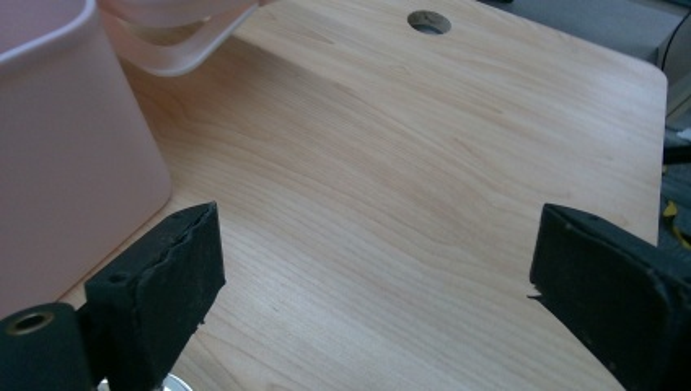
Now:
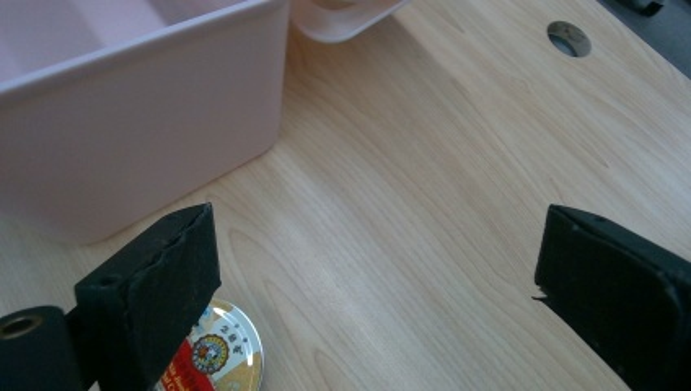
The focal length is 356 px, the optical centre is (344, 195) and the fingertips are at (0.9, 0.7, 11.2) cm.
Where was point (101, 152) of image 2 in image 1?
out of view
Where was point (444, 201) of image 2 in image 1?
[360, 191]
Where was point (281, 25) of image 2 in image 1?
[105, 55]
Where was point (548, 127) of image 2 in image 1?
[437, 97]
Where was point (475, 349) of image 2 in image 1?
[438, 321]
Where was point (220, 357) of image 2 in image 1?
out of view
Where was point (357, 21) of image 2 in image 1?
[203, 47]
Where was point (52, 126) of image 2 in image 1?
out of view
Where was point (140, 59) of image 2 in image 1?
out of view
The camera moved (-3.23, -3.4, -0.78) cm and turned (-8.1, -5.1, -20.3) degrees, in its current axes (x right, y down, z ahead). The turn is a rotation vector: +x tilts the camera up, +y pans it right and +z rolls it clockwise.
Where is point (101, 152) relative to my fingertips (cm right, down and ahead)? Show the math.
Match in image 1: out of view, so can't triangulate
Depth by eye ~ 14.6 cm
Right of the camera = (x - centre x) * depth / focal length = (101 - 344) * 14.6 / 356 = -10.0 cm
Down from the camera = (y - centre y) * depth / focal length = (152 - 195) * 14.6 / 356 = -1.8 cm
From the fingertips = (right, down, depth) - fingertips = (-10.0, -1.8, 14.6) - (0.9, 0.7, 11.2) = (-10.9, -2.5, 3.4) cm
Would the fingertips close on that exact spot? no
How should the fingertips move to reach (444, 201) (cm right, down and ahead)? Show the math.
Match in image 1: (360, 191)
Lens distortion: small
With the camera's turn undone = (360, 191) rotated by (8.1, 5.1, 20.3) degrees = (401, 153)
Disparity in y = 153 - 201 = -48 px
Pixels from centre = 153 - 195 = -42 px
Depth = (focal length * move down - pixels from centre * move ahead) / disparity = (356 * (-3.4) - (-42) * (-0.78)) / (-48) = (-1210.4 - 32.76) / (-48) = -1243.16 / (-48) = 25.9 cm
Right of the camera = (x - centre x) * depth / focal length = (444 - 344) * 25.9 / 356 = 7.3 cm
Down from the camera = (y - centre y) * depth / focal length = (201 - 195) * 25.9 / 356 = 0.4 cm
From the fingertips = (right, down, depth) - fingertips = (7.3, 0.4, 25.9) - (0.9, 0.7, 11.2) = (6.4, -0.3, 14.7) cm
Would the fingertips close on that exact spot? no
